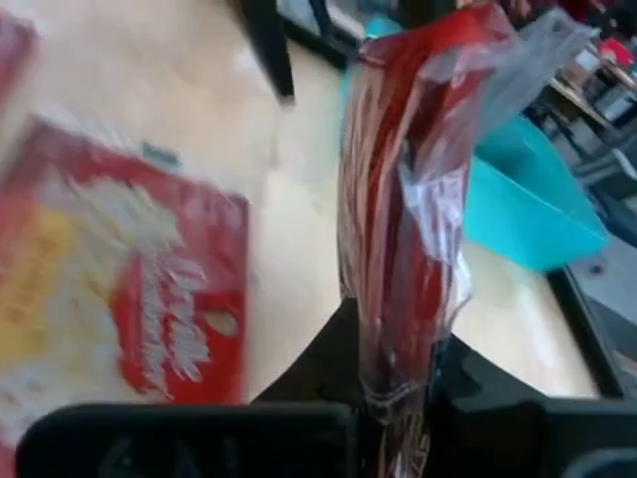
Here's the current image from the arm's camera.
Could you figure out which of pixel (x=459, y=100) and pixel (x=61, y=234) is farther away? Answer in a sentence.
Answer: Between pixel (x=61, y=234) and pixel (x=459, y=100), the one that lies farther from the camera is pixel (x=61, y=234).
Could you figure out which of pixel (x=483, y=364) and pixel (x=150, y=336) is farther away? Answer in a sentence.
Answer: Between pixel (x=150, y=336) and pixel (x=483, y=364), the one that lies farther from the camera is pixel (x=150, y=336).
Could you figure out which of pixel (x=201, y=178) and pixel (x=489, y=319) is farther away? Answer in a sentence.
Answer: Between pixel (x=489, y=319) and pixel (x=201, y=178), the one that lies farther from the camera is pixel (x=489, y=319).
